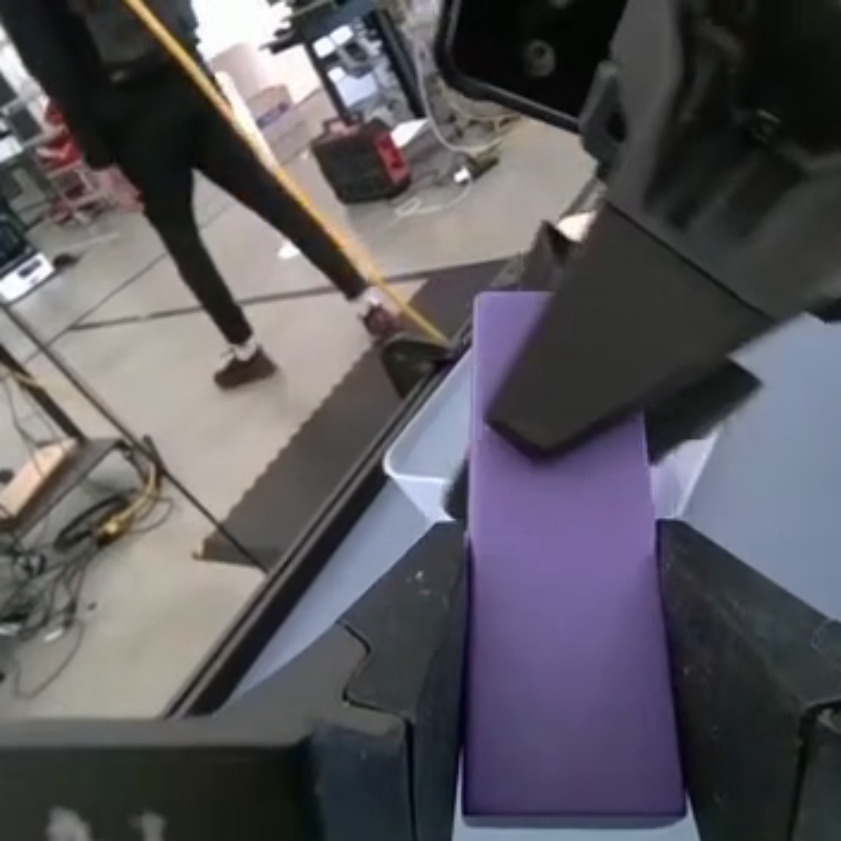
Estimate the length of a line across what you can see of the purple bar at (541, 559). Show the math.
Actual size ≈ 2.4 cm
Edge pixels: (471, 559), (655, 559)
Apparent size = 655 − 471 = 184 px
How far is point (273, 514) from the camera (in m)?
2.189
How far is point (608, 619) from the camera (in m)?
0.097
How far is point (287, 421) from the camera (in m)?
2.616
